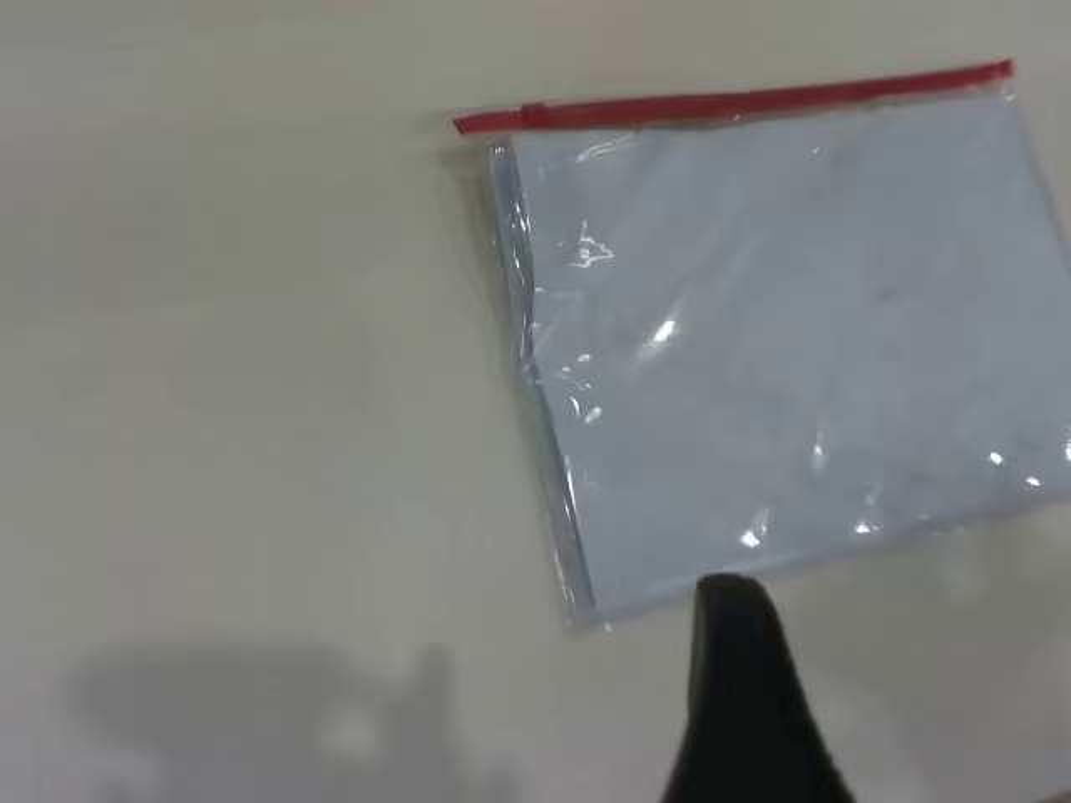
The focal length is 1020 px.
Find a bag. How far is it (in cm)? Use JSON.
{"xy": [785, 333], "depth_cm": 46.4}
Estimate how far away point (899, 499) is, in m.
0.455
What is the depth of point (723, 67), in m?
0.493
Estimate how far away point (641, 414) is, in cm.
43.9
